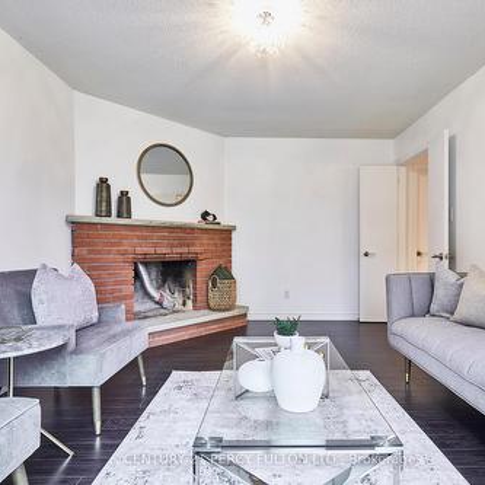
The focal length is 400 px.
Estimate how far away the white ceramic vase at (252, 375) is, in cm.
165.2
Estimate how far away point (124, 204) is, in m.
3.990
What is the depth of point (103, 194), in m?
3.834
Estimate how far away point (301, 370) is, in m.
1.501
